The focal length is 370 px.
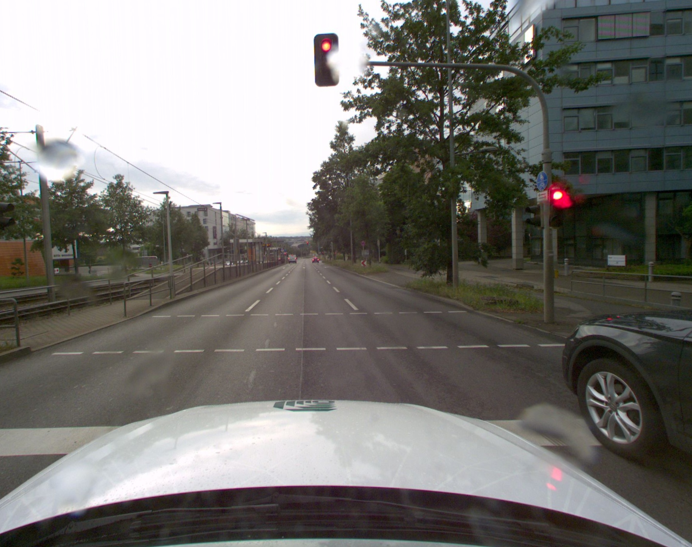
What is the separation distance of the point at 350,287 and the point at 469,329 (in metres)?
12.1

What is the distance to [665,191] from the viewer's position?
107 feet

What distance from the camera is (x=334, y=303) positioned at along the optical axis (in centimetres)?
1301

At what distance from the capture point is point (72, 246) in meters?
38.0

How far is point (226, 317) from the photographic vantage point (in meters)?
9.84

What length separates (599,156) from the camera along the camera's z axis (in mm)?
31376

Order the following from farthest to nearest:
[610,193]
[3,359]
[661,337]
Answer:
[610,193] > [3,359] > [661,337]

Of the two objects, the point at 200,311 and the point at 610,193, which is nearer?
the point at 200,311

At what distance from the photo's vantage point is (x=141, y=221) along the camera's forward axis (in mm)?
48591

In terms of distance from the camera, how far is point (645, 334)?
3.00m

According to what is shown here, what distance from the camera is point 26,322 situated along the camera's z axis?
9426mm

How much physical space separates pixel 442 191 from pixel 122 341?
557 inches

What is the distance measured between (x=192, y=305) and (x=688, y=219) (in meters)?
38.5

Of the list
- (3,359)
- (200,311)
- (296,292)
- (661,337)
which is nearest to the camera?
(661,337)

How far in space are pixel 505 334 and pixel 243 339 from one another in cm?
511

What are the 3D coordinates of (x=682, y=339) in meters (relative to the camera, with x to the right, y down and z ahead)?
(2.08, 0.40, 2.66)

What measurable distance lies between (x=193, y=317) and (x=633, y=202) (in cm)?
4045

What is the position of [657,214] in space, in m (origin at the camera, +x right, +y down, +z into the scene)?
(24.00, -4.63, 32.55)

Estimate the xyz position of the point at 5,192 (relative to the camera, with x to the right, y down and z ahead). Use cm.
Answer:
(-2968, -691, 2882)

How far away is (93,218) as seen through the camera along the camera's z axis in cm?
3795

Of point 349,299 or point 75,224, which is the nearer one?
point 349,299

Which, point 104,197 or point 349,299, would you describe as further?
point 104,197

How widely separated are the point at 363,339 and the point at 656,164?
3526cm
